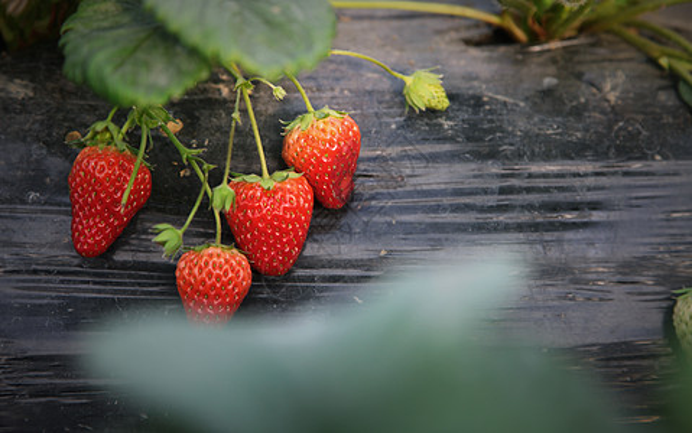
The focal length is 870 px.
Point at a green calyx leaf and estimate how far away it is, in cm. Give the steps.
Pixel: (311, 119)
Edge pixels: (283, 129), (346, 111)
Apparent size = √((346 - 283)² + (129 - 111)²) = 66 px
Physical size ≈ 2.7 cm
Depth = focal length × physical size / apparent size = 870 × 2.7 / 66 = 35.6 cm
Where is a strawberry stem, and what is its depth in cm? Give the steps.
Pixel: (250, 114)
Edge pixels: (234, 64), (267, 178)
Apparent size = √((267 - 234)² + (178 - 64)²) = 119 px
Physical size ≈ 4.6 cm
Depth = focal length × physical size / apparent size = 870 × 4.6 / 119 = 33.6 cm
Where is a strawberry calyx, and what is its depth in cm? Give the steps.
Pixel: (269, 179)
Edge pixels: (231, 179), (301, 175)
Apparent size = √((301 - 231)² + (179 - 175)²) = 70 px
Physical size ≈ 2.7 cm
Depth = focal length × physical size / apparent size = 870 × 2.7 / 70 = 33.6 cm
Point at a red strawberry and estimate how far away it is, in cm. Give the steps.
Pixel: (104, 197)
Edge pixels: (88, 256), (116, 149)
Apparent size = √((116 - 88)² + (256 - 149)²) = 111 px
Physical size ≈ 4.4 cm
Depth = focal length × physical size / apparent size = 870 × 4.4 / 111 = 34.5 cm
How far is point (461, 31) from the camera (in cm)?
46.7
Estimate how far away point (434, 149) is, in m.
0.406
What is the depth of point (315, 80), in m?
0.424
